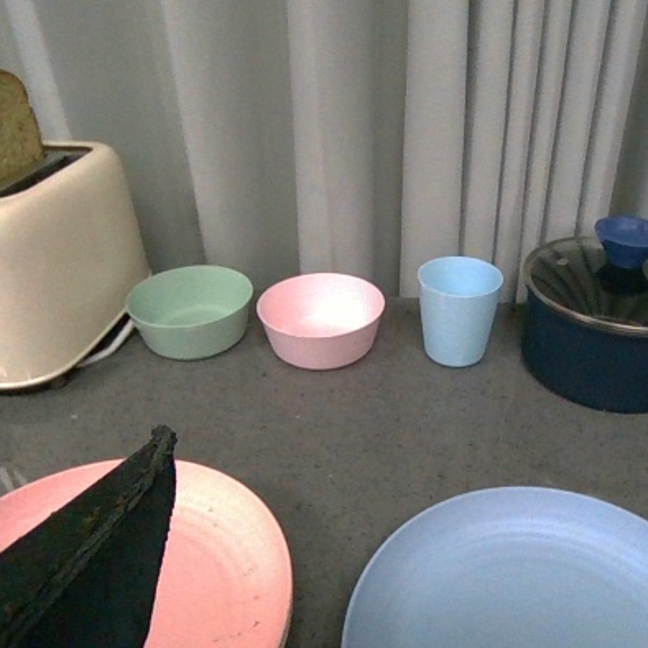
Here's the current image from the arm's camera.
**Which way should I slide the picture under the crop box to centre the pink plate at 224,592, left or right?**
right

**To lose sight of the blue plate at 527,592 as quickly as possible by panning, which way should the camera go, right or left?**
left

